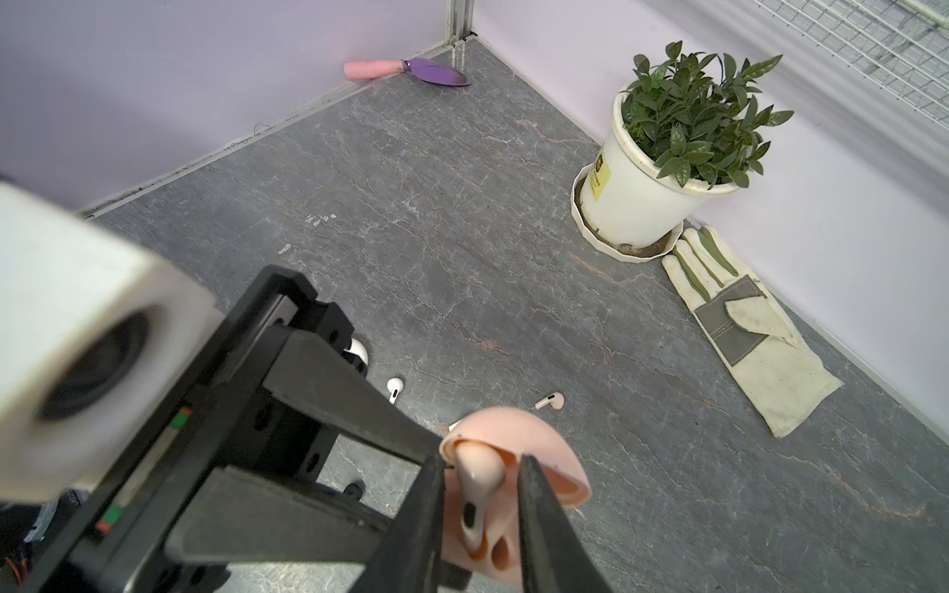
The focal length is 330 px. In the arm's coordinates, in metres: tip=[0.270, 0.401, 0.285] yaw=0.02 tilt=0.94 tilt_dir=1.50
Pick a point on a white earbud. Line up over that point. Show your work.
White earbud: at (479, 464)
Spot straight below the gripper: (443, 466)
Offset right in the picture: about 0.001 m
Offset up in the picture: about 0.003 m
Picture right, in the arm's axes = (cos(yaw), sin(yaw)) = (cos(0.02), sin(0.02)) = (1.000, 0.020)
Picture up, in the arm's axes = (-sin(yaw), cos(yaw)) = (-0.020, 1.000)
Move = offset right * picture right + offset up * picture up = 0.001 * (1.000, 0.020) + 0.003 * (-0.020, 1.000) = (0.001, 0.003) m
New position = tip + move = (0.270, 0.401) + (0.001, 0.003) = (0.271, 0.404) m
Distance to move = sqrt(0.001^2 + 0.003^2) = 0.003 m
Lined up already (within 0.02 m)? 0.003 < 0.02, so yes
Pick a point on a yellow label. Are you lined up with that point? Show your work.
Yellow label: at (601, 169)
Spot straight below the gripper: (443, 466)
Offset right in the picture: about 0.182 m
Offset up in the picture: about 0.312 m
Picture right, in the arm's axes = (cos(yaw), sin(yaw)) = (cos(0.02), sin(0.02)) = (1.000, 0.020)
Picture up, in the arm's axes = (-sin(yaw), cos(yaw)) = (-0.020, 1.000)
Move = offset right * picture right + offset up * picture up = 0.182 * (1.000, 0.020) + 0.312 * (-0.020, 1.000) = (0.176, 0.316) m
New position = tip + move = (0.270, 0.401) + (0.176, 0.316) = (0.446, 0.717) m
Distance to move = sqrt(0.176^2 + 0.316^2) = 0.362 m
Lined up (within 0.02 m)? 0.362 >= 0.02, so no
